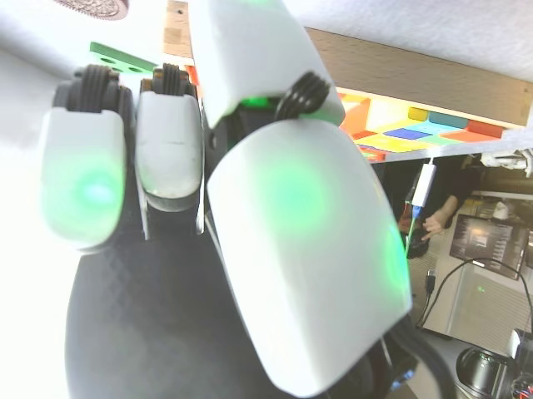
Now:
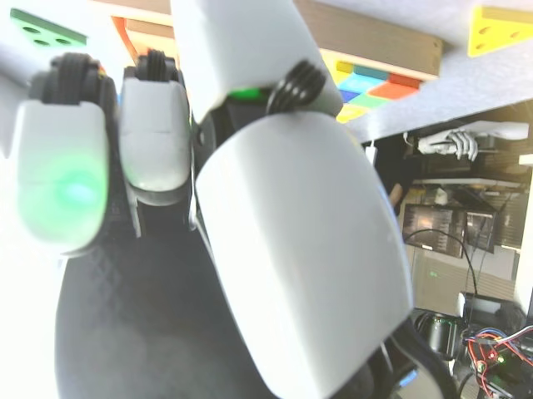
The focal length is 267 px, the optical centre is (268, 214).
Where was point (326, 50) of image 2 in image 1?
[398, 98]
